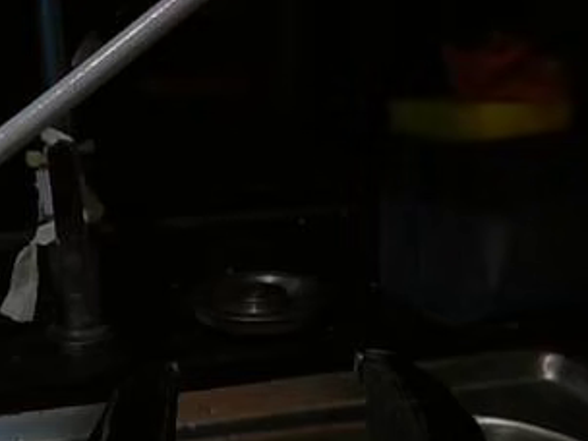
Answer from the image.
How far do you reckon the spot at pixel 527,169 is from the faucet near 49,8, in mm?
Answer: 262
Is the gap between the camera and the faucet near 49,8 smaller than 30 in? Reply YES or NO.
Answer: YES
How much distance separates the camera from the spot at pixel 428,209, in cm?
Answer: 46.1
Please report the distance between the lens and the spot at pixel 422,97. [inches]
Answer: 18.2
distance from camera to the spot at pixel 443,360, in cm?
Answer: 42.0
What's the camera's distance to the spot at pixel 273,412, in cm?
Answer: 36.1
